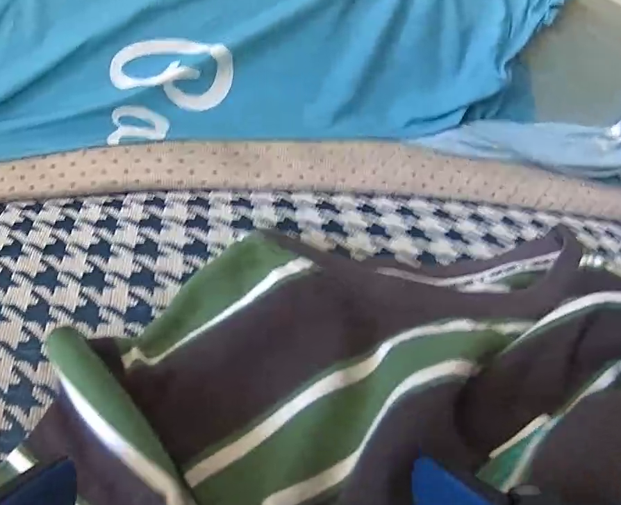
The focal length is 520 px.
* **the slick turquoise sheet near column 23, row 32 distance to camera:** 271mm
* **point column 170, row 126 camera range:** 308mm
* **the striped shirt near column 302, row 401 distance from viewpoint:** 188mm
* **point column 126, row 116 range from camera:** 301mm
* **point column 327, row 388 depth:** 193mm
* **depth at point column 596, row 243:** 336mm
* **measured depth of point column 497, row 187:** 342mm
* **point column 425, row 53 distance from lens:** 329mm
